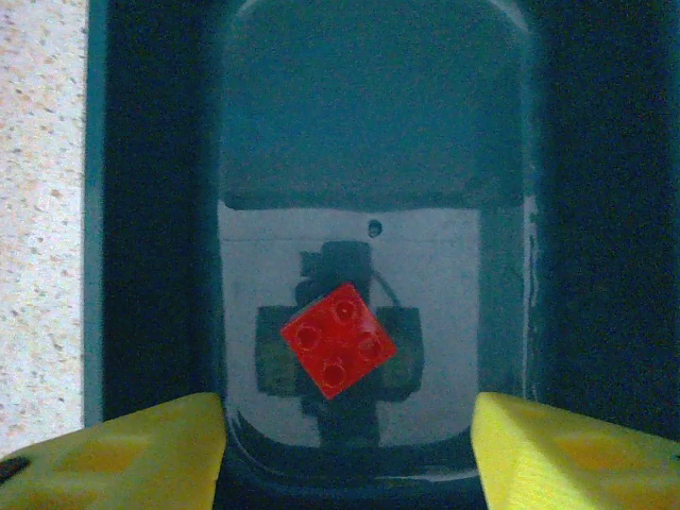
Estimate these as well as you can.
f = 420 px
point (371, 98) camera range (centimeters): 17.5
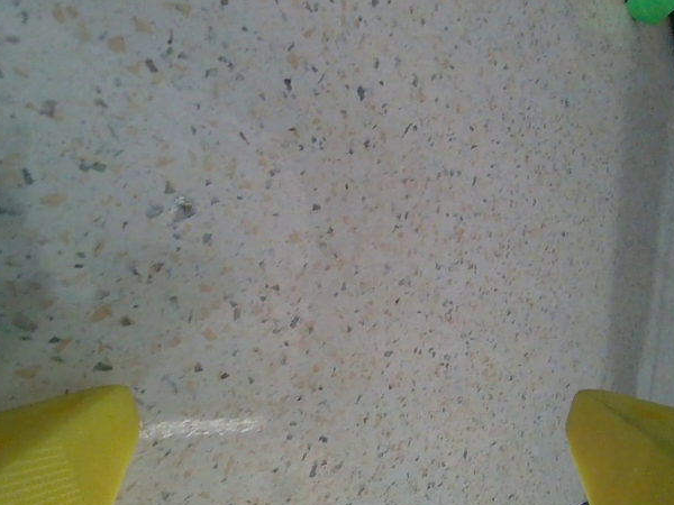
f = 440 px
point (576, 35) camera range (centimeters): 23.2
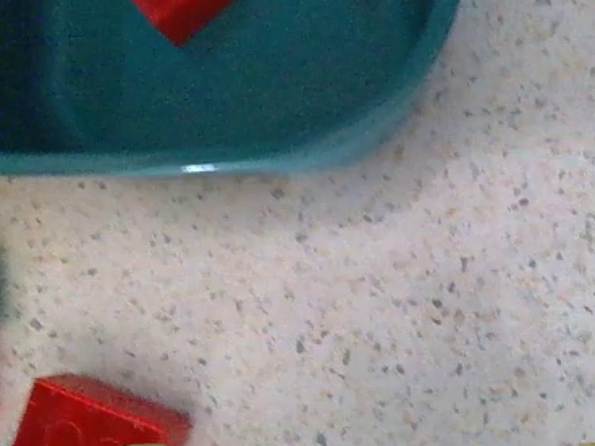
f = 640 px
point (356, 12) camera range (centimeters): 21.9
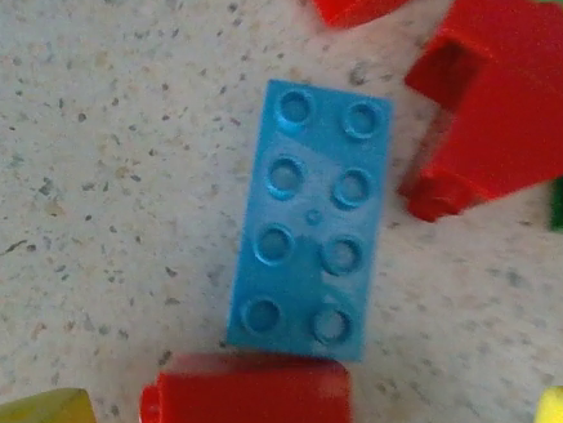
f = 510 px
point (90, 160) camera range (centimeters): 13.6
